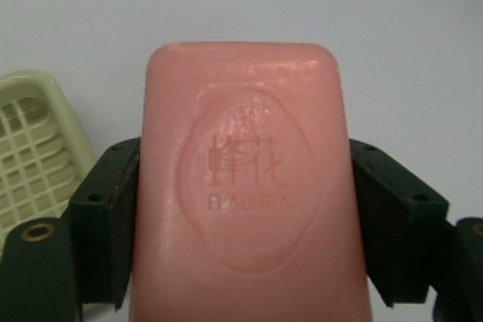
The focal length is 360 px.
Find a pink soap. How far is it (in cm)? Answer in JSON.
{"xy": [251, 273], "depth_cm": 7.4}
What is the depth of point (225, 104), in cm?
8.5
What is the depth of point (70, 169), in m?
0.18
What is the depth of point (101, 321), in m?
0.16
